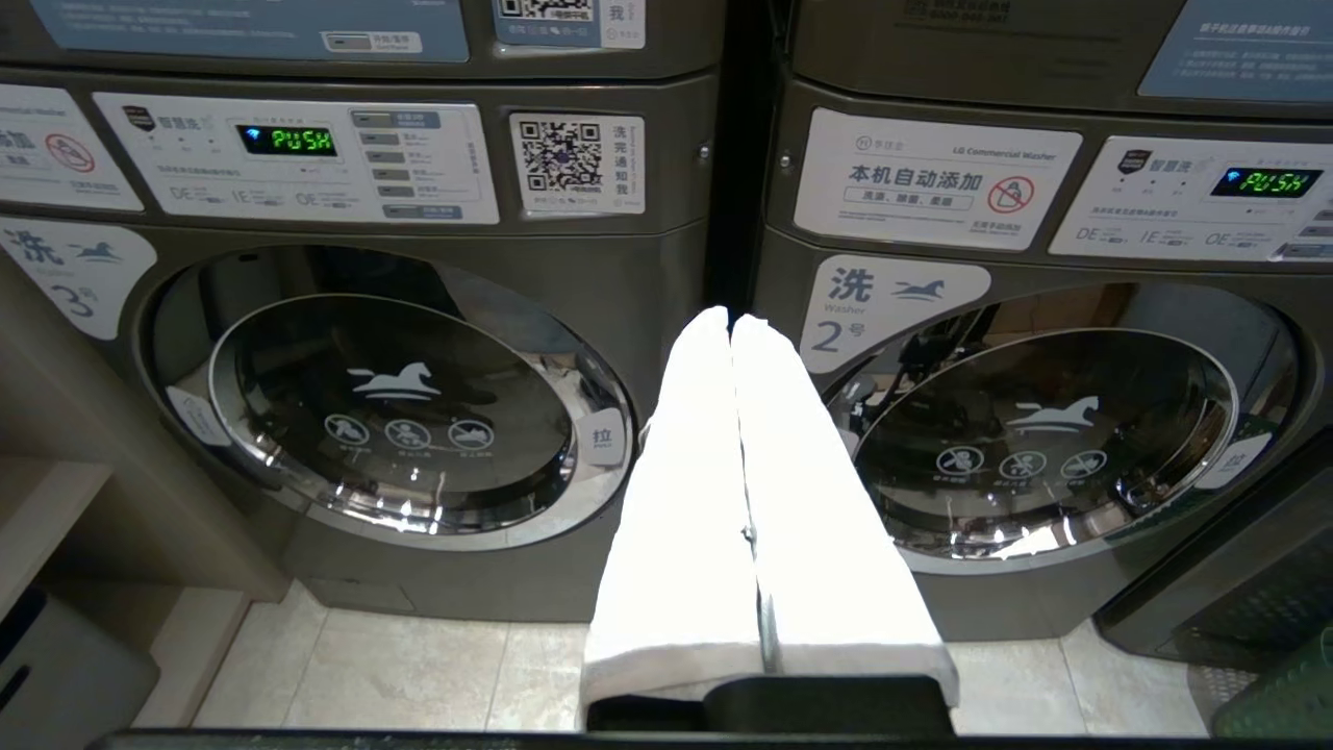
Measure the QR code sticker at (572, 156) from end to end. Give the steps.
Actual size ≈ 6.2 cm
Edge pixels: (522, 156), (602, 156)
Apparent size = 602 − 522 = 80 px
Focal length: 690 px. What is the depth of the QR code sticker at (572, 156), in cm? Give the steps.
Distance = focal length × actual size ÷ apparent size = 690 × 6.2 ÷ 80 = 53.5 cm
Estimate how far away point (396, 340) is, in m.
0.71
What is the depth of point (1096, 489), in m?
0.84
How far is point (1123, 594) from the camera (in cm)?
115.3
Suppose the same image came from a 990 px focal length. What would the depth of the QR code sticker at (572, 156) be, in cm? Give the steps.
Distance = focal length × actual size ÷ apparent size = 990 × 6.2 ÷ 80 = 76.7 cm
